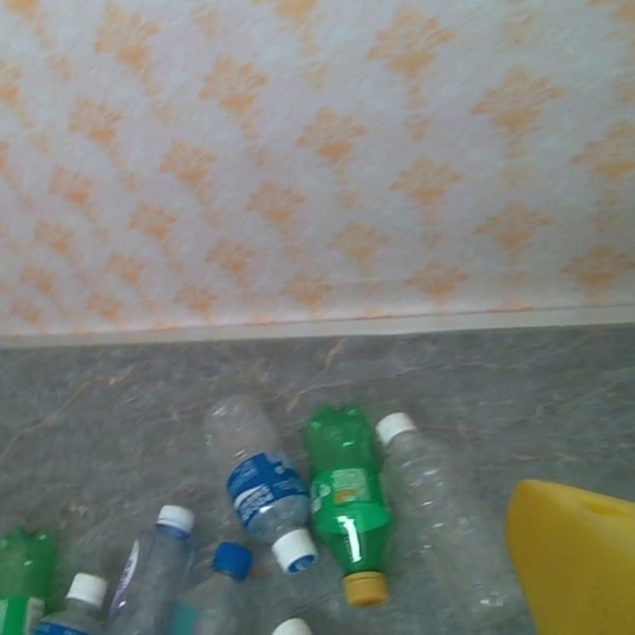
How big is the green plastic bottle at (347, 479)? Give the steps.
Physical size ≈ 15.6 cm
Endpoints: (340, 409), (362, 605)
Apparent size = √((362 - 340)² + (605 - 409)²) = 197 px
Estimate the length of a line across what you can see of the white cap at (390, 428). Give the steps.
Physical size ≈ 3.2 cm
Endpoints: (377, 436), (410, 418)
Apparent size = √((410 - 377)² + (436 - 418)²) = 38 px
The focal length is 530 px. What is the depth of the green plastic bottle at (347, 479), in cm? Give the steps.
Distance from the camera = focal length · physical size / apparent size = 530 · 15.6 / 197 = 42.0 cm
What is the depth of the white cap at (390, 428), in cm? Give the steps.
Distance from the camera = focal length · physical size / apparent size = 530 · 3.2 / 38 = 44.6 cm
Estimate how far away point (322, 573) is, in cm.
43.6
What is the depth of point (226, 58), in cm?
42.3
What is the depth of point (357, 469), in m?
0.43
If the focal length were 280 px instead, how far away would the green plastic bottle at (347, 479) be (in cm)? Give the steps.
Distance from the camera = focal length · physical size / apparent size = 280 · 15.6 / 197 = 22.2 cm
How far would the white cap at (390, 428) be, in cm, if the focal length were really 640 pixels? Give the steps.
Distance from the camera = focal length · physical size / apparent size = 640 · 3.2 / 38 = 53.9 cm
